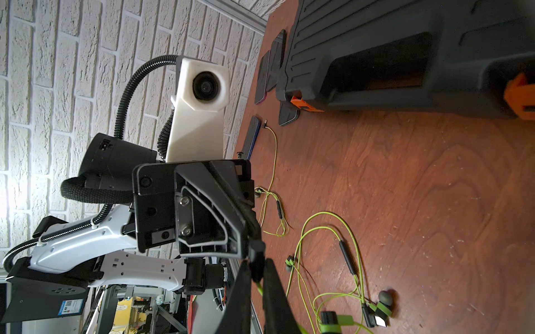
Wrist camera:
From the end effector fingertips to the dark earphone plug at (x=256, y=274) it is 7 millimeters.
